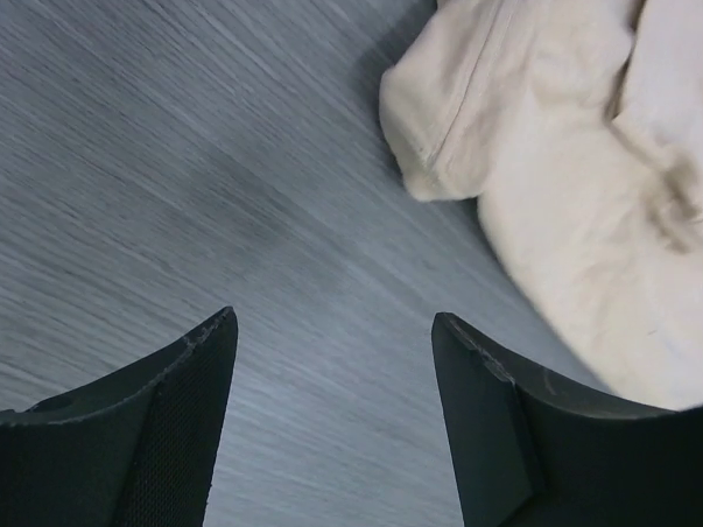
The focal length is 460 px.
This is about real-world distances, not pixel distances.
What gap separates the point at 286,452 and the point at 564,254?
19.4 cm

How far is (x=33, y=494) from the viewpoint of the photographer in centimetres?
5.5

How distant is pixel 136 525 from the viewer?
0.076 metres

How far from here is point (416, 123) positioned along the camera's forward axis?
181 mm

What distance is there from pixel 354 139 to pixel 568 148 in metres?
0.133

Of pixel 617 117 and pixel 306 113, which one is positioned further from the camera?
pixel 617 117

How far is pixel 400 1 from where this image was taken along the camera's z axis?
202 millimetres

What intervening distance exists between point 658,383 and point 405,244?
0.258 m

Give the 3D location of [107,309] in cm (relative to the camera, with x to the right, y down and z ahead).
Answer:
(-9.3, 1.8, 17.3)

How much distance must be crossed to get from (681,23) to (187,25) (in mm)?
285

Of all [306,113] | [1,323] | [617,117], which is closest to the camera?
[1,323]

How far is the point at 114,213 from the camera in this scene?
0.553ft

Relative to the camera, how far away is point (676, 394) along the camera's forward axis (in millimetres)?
358

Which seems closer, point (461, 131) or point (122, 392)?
point (122, 392)

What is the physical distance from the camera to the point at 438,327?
0.471ft

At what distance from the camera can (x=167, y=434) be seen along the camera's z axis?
0.289ft

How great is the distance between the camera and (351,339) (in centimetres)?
22.3

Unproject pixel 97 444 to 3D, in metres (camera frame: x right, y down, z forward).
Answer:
(-0.036, 0.025, 0.063)

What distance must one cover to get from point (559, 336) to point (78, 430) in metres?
0.283

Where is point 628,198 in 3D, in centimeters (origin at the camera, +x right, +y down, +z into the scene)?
(17.7, -4.1, 29.1)

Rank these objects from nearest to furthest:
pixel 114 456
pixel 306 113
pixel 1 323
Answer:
1. pixel 114 456
2. pixel 1 323
3. pixel 306 113

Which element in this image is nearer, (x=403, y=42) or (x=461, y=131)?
(x=461, y=131)

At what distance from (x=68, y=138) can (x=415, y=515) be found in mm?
256
